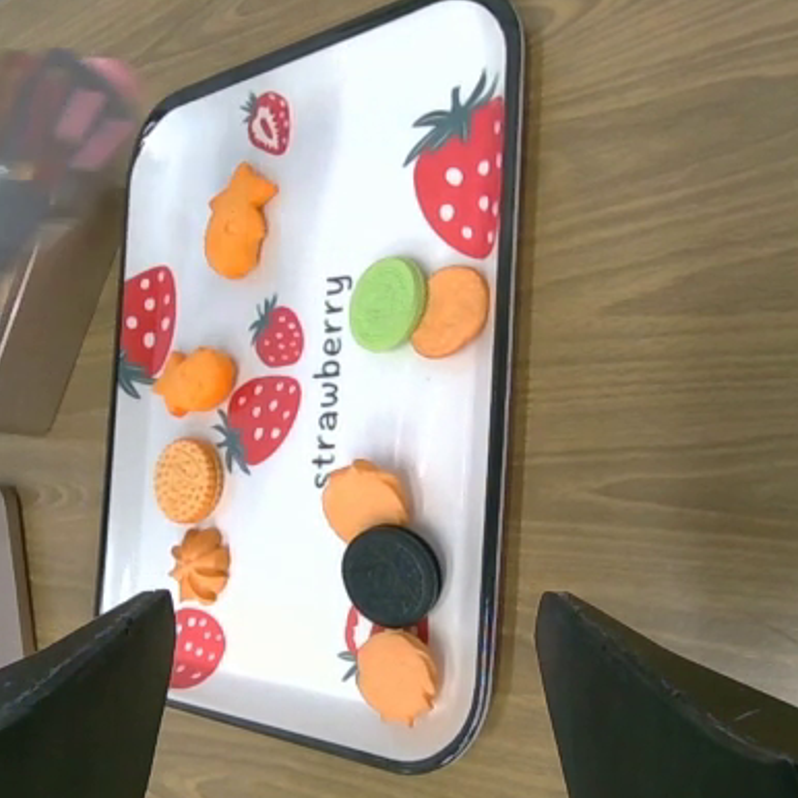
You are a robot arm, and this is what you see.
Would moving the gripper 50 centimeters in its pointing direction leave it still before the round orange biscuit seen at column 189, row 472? no
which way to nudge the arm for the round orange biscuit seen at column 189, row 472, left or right Compared with the jaws, the round orange biscuit seen at column 189, row 472 is off to the left.
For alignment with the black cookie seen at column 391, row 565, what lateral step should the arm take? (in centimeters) Lining my fingers up with the black cookie seen at column 391, row 565 takes a sideways move of 1.6 centimeters to the right.
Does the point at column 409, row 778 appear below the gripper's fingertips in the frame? Yes.
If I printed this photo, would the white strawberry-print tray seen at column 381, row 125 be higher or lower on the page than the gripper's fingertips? In the photo, the white strawberry-print tray seen at column 381, row 125 appears higher than the gripper's fingertips.
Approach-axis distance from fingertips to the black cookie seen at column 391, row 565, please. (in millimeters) In the pointing direction, the distance still to close between the jaws and the black cookie seen at column 391, row 565 is 113 millimeters.
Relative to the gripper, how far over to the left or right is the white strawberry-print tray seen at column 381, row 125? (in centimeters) Centering the tool tip on the white strawberry-print tray seen at column 381, row 125 calls for a sideways translation of 1.3 centimeters to the right.
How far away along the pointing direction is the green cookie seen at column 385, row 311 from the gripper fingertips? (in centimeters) The green cookie seen at column 385, row 311 lies ahead of the gripper tips, along the gripper axis, by 21.7 centimeters.
